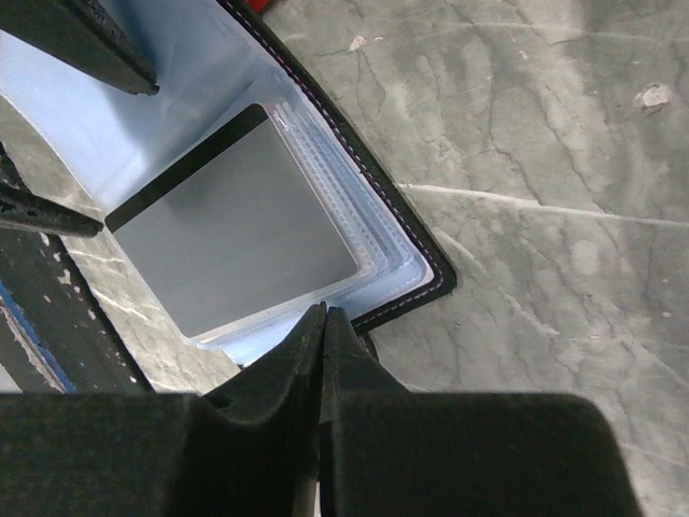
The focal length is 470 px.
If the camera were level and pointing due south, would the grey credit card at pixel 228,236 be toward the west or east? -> East
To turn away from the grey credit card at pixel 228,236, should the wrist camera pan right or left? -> Right
